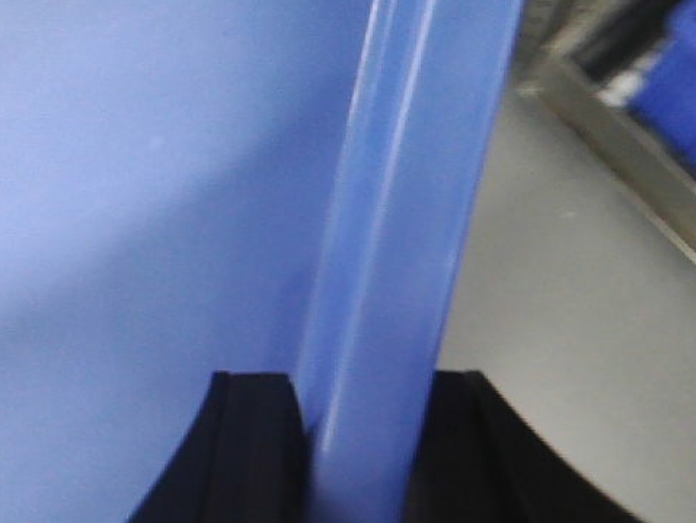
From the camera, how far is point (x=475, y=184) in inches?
Around 4.3 inches.
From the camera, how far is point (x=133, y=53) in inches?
Around 8.6 inches.
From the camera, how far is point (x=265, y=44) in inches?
Around 8.2 inches.
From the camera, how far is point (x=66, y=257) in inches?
Around 8.2 inches.
